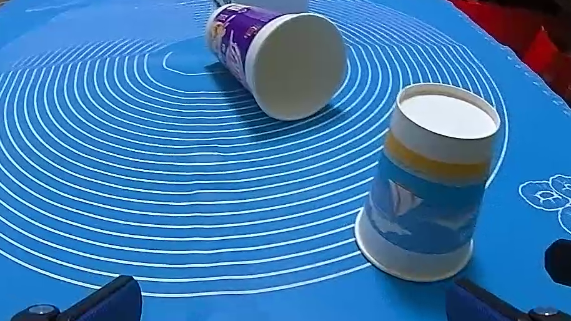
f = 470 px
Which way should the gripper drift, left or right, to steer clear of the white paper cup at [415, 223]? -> left
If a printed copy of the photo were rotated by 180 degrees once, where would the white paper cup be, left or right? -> left
